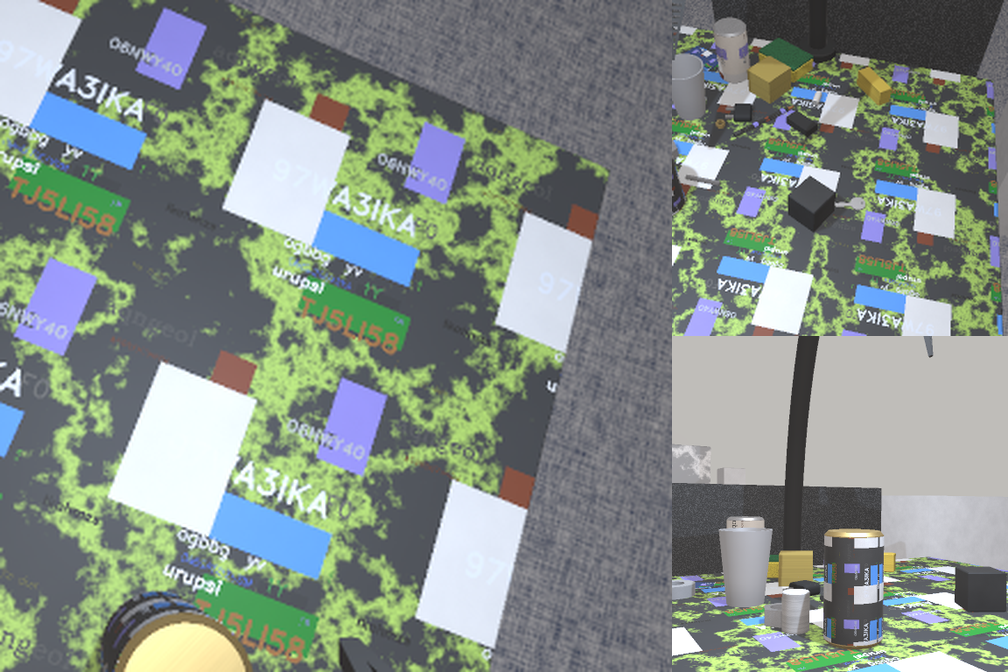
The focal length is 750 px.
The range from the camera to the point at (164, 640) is 327 millimeters.
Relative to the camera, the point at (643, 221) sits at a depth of 1900 millimeters.
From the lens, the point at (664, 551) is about 1704 millimeters away.
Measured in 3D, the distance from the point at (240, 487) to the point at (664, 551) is 1465 millimeters.
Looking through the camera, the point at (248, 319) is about 507 millimeters away.
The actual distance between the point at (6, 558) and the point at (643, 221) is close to 1769 millimeters.
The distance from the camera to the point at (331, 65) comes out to 579 millimeters.
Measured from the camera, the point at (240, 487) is 478 millimeters away.
